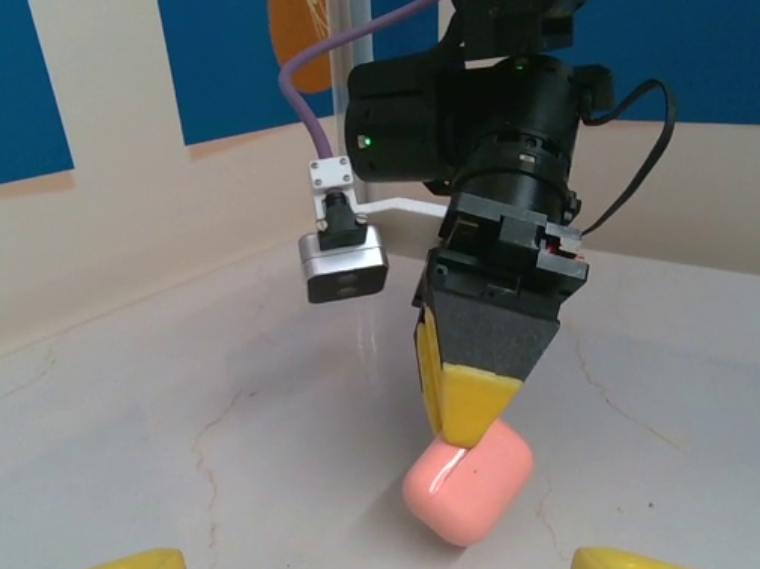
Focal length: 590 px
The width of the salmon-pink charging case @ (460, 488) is 59 millimetres.
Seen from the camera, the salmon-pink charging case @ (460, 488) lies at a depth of 259 millimetres.
